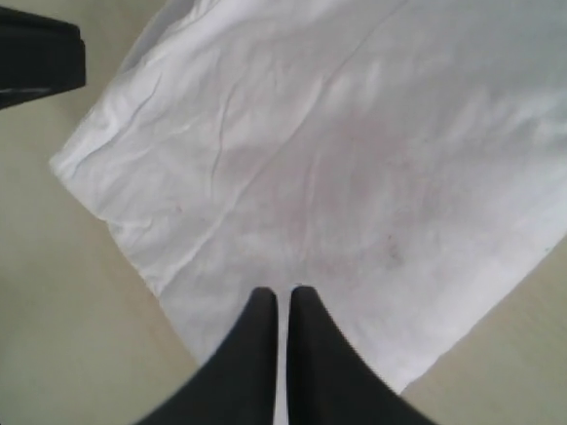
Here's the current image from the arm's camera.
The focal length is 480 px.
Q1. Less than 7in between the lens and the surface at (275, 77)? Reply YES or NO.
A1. NO

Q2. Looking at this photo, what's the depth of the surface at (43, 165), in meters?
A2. 0.381m

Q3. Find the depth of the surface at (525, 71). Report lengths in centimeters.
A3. 21.5cm

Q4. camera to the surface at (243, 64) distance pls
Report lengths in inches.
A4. 11.4in

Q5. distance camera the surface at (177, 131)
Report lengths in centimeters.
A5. 31.5cm

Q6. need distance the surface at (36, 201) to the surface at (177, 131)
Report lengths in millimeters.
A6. 152mm

